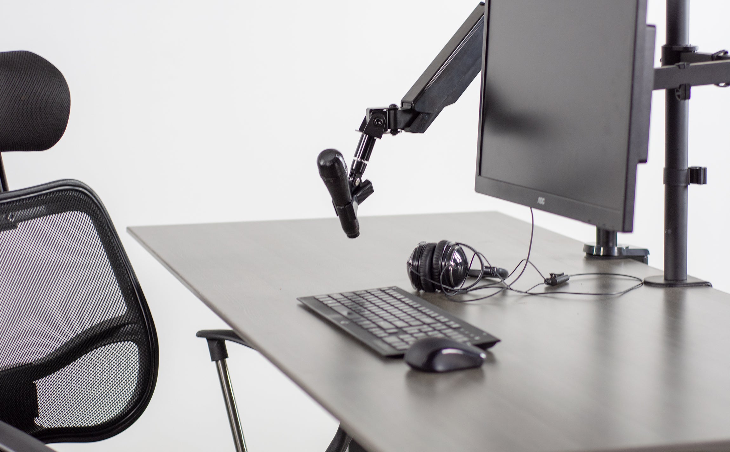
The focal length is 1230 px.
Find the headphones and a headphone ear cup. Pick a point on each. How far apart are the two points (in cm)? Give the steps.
Headphones: pixel (445, 266), depth ≈ 188.4 cm
Headphone ear cup: pixel (437, 262), depth ≈ 188.4 cm
Difference in the image plane ≈ 1.4 cm
Depth difference = 188.4 - 188.4 = 0.0 cm
Total distance = √(difference in the image plane² + depth difference²) = √(1.4² + 0.0²) = 1.4 cm
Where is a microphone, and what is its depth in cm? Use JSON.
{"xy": [339, 189], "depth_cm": 196.8}
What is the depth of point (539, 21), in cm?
190.7
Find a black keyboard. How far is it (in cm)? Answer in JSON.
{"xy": [393, 319], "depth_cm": 170.1}
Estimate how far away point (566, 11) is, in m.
1.829
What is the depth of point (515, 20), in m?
1.975
